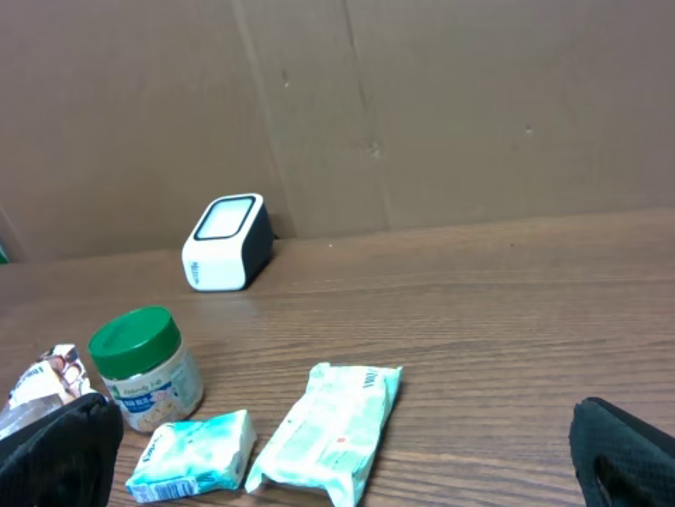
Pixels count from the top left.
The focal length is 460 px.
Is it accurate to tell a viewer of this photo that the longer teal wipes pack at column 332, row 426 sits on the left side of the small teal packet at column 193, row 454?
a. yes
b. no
b

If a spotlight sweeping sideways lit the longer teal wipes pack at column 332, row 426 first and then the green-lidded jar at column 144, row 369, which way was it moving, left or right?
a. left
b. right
a

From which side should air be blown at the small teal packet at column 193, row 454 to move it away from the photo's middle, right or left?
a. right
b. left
a

